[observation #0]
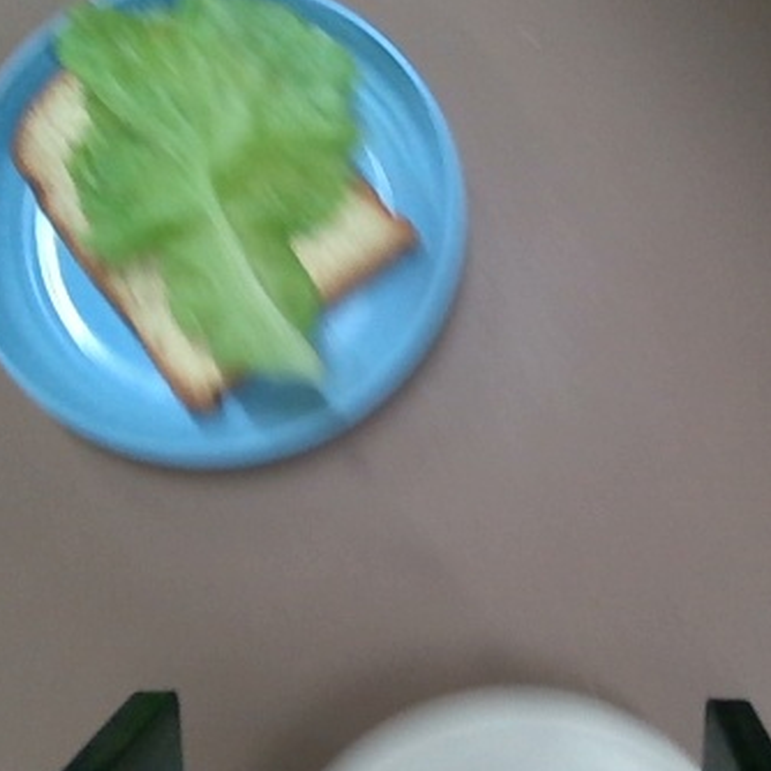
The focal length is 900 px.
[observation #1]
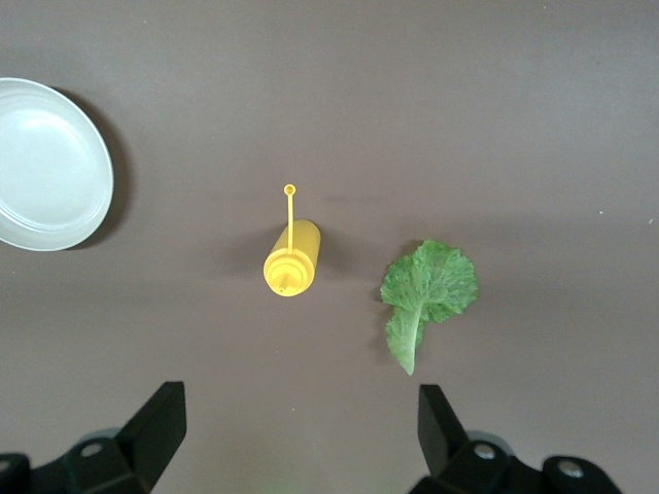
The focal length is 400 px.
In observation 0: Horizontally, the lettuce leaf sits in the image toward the left.
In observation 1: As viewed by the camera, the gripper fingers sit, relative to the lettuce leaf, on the left.
